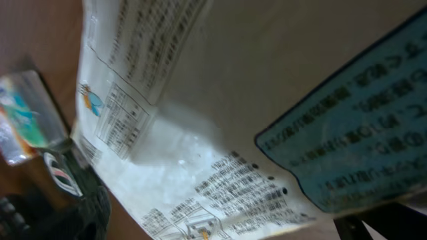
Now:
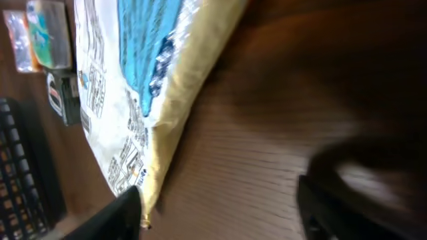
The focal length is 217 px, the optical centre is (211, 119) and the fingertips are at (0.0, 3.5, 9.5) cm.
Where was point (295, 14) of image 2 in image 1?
out of view
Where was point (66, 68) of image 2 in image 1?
[63, 140]
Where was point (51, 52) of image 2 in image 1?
[41, 129]
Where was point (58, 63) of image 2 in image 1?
[52, 138]
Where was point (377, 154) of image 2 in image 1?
out of view
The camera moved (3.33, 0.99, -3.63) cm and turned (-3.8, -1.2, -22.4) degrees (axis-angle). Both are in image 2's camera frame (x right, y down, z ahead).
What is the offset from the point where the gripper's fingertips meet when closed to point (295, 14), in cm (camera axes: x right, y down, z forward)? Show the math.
In image 1: out of view, so can't triangulate
Depth ≈ 8.7 cm
Right of the camera = (x − centre x) × depth / focal length = (295 − 211) × 8.7 / 217 = 3.4 cm
Down from the camera = (y − centre y) × depth / focal length = (14 − 119) × 8.7 / 217 = -4.2 cm
From the fingertips = (right, down, depth) − fingertips = (3.4, -4.2, 8.7) − (0.0, 3.5, 9.5) = (3.4, -7.7, -0.8) cm
Between the fingers? no
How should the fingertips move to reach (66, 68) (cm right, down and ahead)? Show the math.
In image 1: (63, 140)
Lens distortion: small
Corrected for the turn = (63, 140) rotated by (3.8, 1.2, 22.4) degrees = (75, 69)
Parallax in x = 75 − 66 = 9 px, too small to triangulate
Depth ≈ 25.8 cm
Right of the camera ≈ -17.5 cm
Down from the camera ≈ -6.1 cm
From the fingertips = (right, down, depth) − fingertips = (-17.5, -6.1, 25.8) − (0.0, 3.5, 9.5) = (-17.5, -9.6, 16.3) cm
Between the fingers? no
